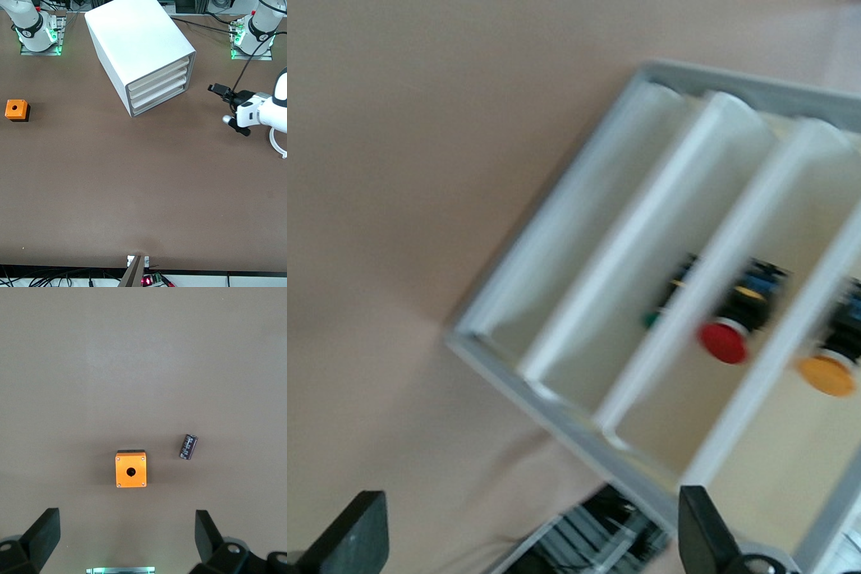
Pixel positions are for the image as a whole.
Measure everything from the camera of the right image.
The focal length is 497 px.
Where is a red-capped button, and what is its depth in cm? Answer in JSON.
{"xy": [734, 319], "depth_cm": 34.6}
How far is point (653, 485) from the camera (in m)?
0.301
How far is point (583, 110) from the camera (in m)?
0.394
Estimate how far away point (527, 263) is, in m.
0.400
